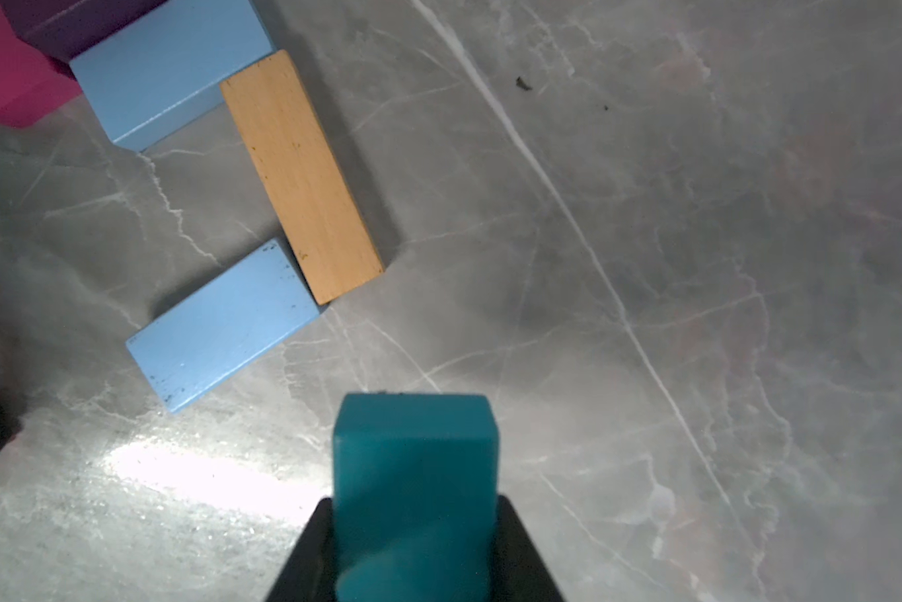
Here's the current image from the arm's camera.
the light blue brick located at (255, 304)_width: 2.8cm.
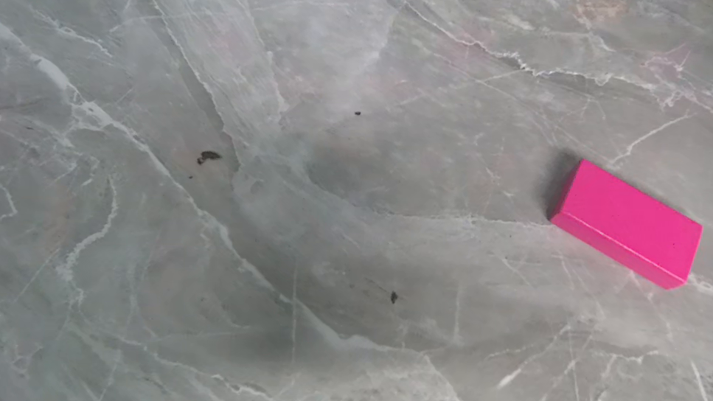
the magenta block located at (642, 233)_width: 3.1cm.
